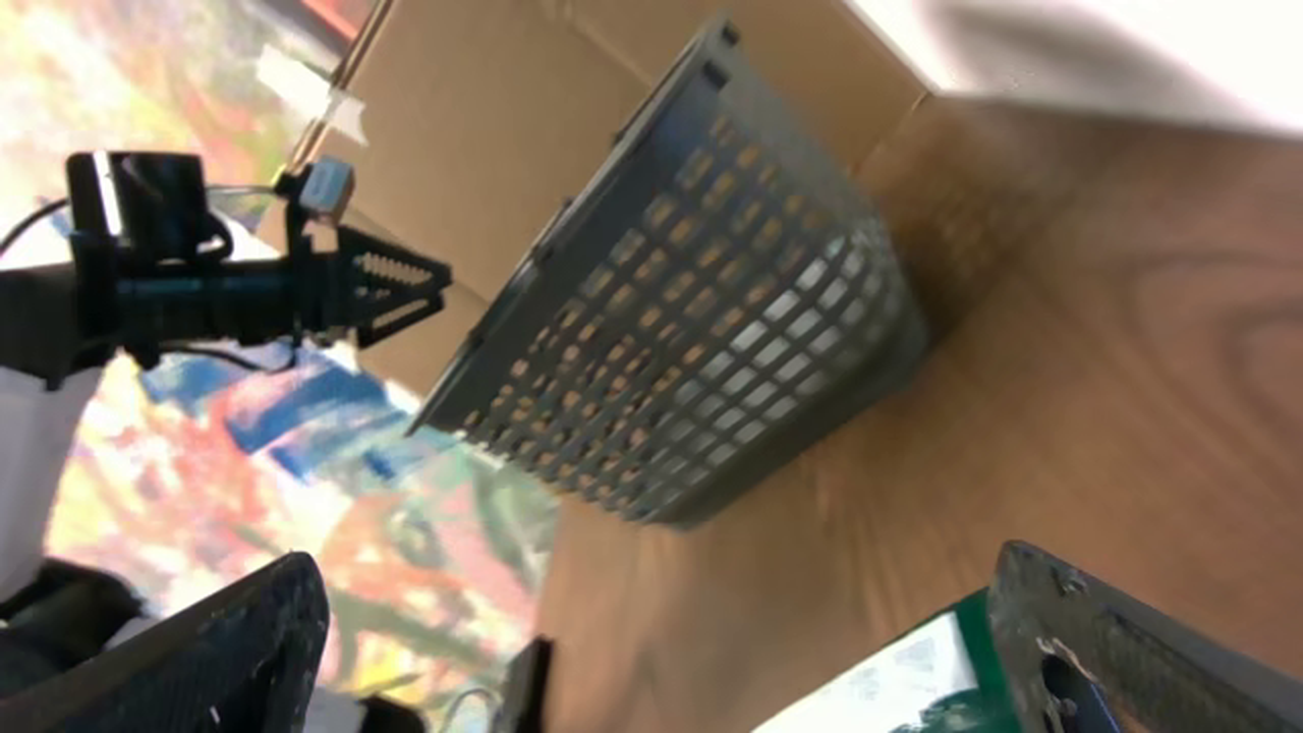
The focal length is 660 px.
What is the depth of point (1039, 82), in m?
0.573
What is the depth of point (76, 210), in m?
0.413
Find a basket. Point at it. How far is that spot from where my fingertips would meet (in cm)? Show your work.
Where the fingertips would meet: pixel (644, 606), depth ≈ 9.5 cm
Basket: pixel (699, 326), depth ≈ 48.7 cm
Forward = object depth - fingertip depth = 48.7 - 9.5 = 39.2 cm
Right of the fingertips ≈ 4.0 cm
Down from the fingertips ≈ -6.2 cm
Straight-line distance = √(forward² + right² + down²) = √(39.2² + 4.0² + (-6.2)²) = 39.9 cm
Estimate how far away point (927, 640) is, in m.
0.341
